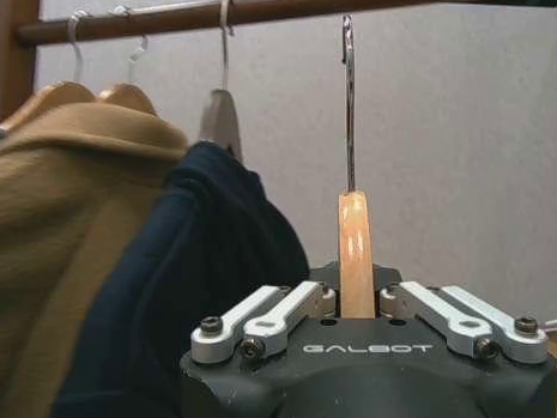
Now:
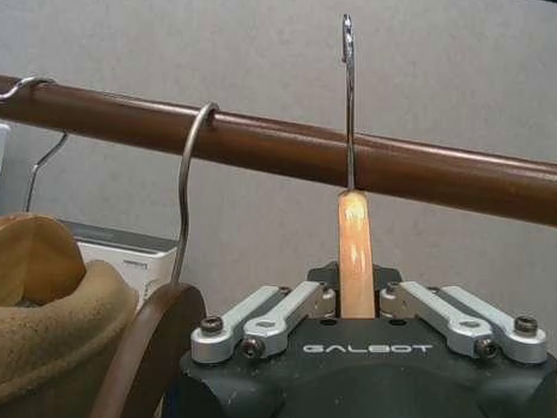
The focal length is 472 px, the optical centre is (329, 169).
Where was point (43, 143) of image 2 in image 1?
hidden
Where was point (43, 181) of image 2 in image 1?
hidden
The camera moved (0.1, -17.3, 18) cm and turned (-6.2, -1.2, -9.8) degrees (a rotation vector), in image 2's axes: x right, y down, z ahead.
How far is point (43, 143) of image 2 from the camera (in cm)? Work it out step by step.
Same point in image 1: hidden, so can't triangulate
Estimated depth ≈ 165.2 cm
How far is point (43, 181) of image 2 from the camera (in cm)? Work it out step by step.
Same point in image 1: hidden, so can't triangulate
Estimated depth ≈ 166.6 cm
